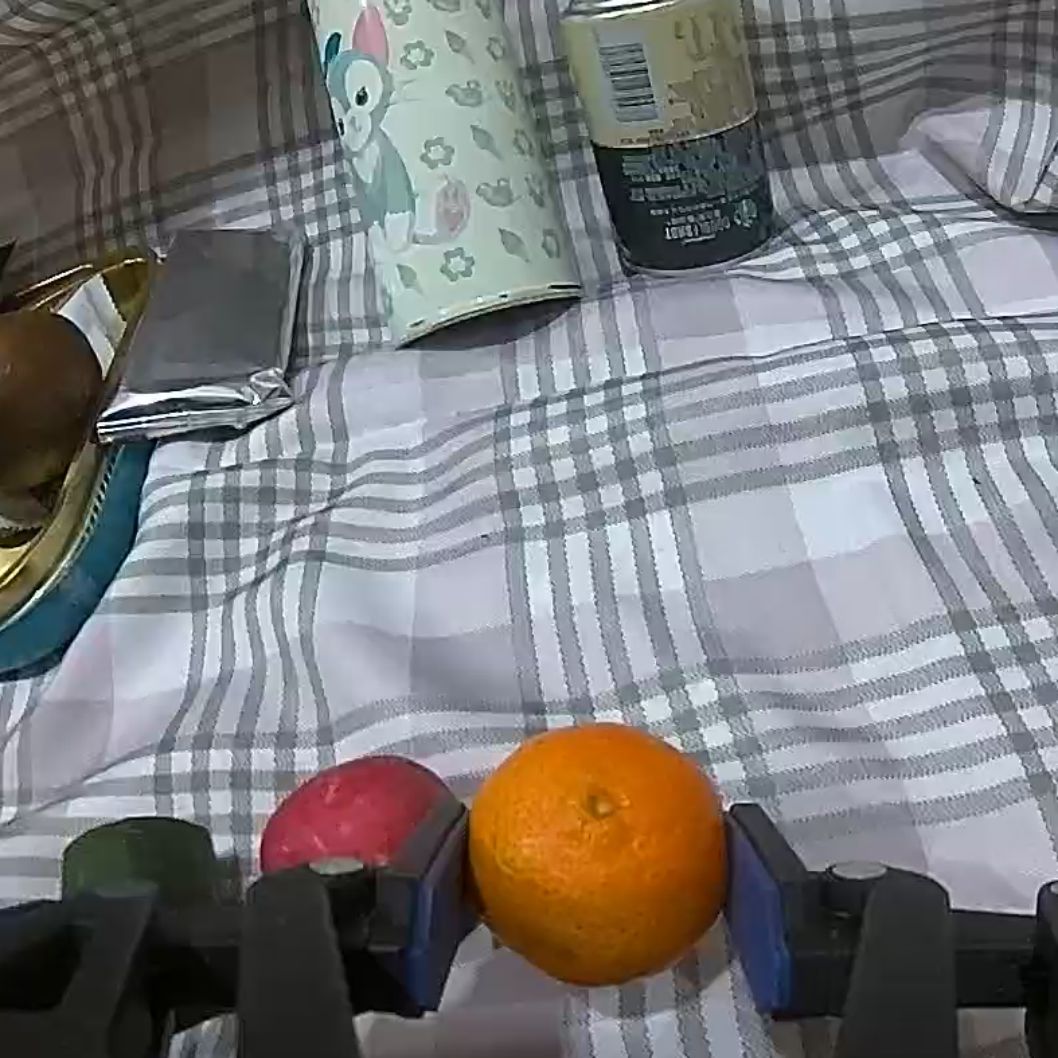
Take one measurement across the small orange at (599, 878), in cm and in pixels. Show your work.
Actual size: about 3.5 cm
Endpoints: (584, 726), (610, 983)
Apparent size = sqrt((610 - 584)^2 + (983 - 726)^2) = 258 px
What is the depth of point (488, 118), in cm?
28.8
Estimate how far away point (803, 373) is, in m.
0.26
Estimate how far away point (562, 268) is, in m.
0.30
